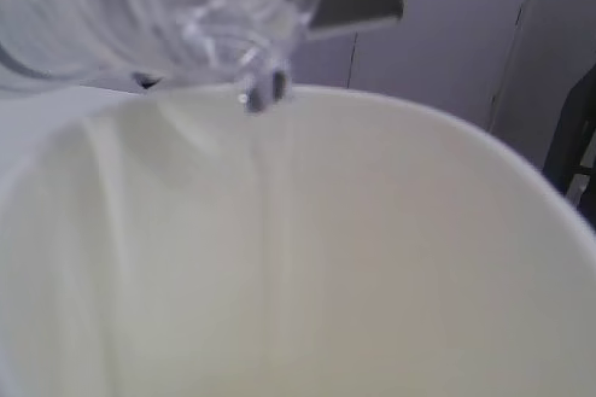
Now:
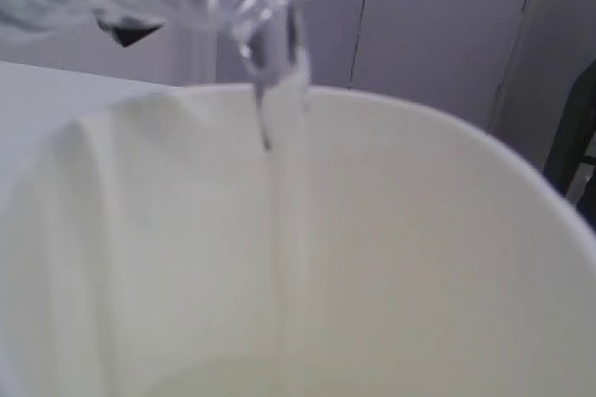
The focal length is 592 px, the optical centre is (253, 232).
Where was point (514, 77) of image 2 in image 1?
[509, 88]
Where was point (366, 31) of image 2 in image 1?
[362, 43]
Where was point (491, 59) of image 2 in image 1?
[486, 70]
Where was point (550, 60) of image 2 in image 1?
[545, 72]
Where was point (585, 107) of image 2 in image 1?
[580, 118]
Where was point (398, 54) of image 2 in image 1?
[394, 66]
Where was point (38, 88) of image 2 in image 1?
[37, 101]
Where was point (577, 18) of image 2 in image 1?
[571, 30]
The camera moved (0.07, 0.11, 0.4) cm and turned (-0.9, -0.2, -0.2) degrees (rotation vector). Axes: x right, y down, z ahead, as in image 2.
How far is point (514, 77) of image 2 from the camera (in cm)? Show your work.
In image 1: (509, 88)
Lens distortion: small
With the camera's turn undone = (509, 88) rotated by (0.9, 0.2, 0.2) degrees = (513, 79)
Parallax in y = 79 - 77 = 2 px, too small to triangulate
Estimated depth ≈ 136.0 cm
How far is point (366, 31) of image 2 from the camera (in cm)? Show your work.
In image 1: (362, 43)
Lens distortion: small
With the camera's turn undone = (362, 43) rotated by (0.9, 0.2, 0.2) degrees = (365, 33)
Parallax in y = 33 - 31 = 2 px, too small to triangulate
Estimated depth ≈ 137.1 cm
